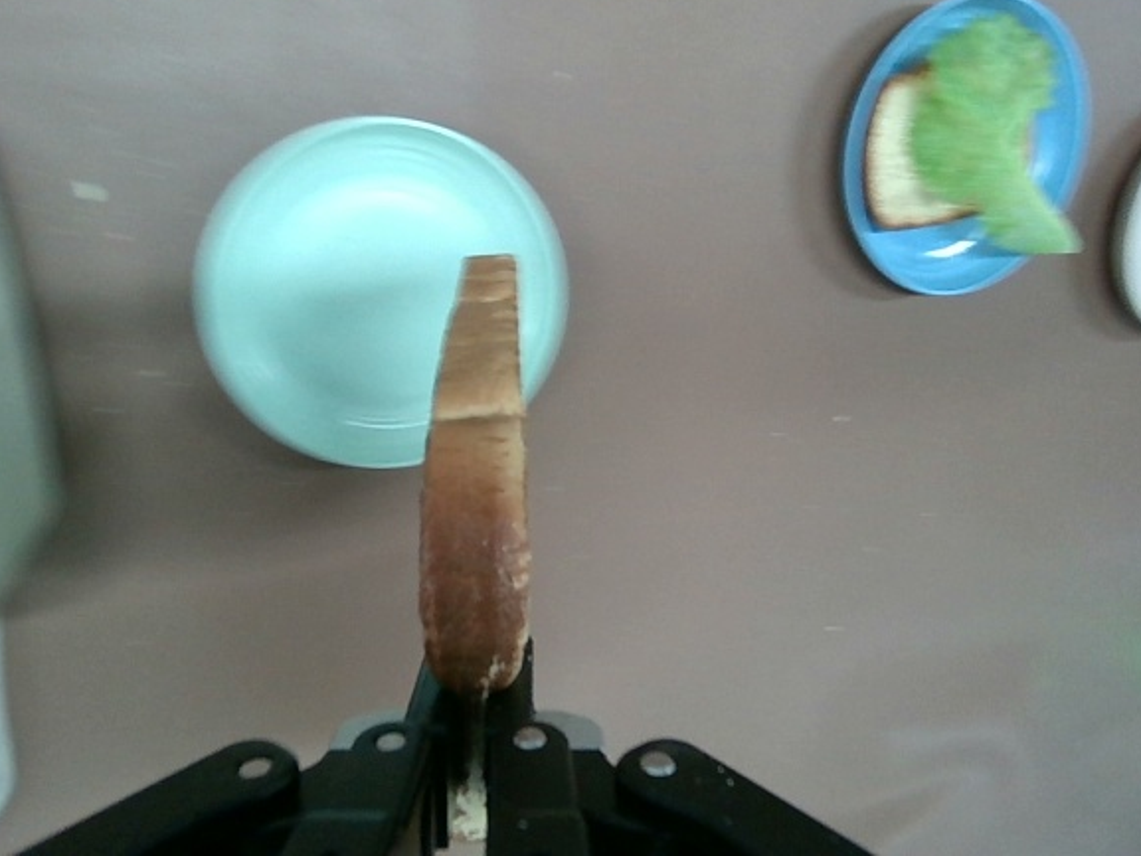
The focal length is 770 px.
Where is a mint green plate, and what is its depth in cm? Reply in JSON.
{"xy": [337, 242], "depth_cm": 43.1}
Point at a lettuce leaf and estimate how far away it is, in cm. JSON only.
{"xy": [991, 80], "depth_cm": 50.1}
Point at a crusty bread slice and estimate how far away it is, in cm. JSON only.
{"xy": [900, 202], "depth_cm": 51.7}
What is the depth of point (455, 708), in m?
0.13
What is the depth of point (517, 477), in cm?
13.6
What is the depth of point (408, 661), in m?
0.53
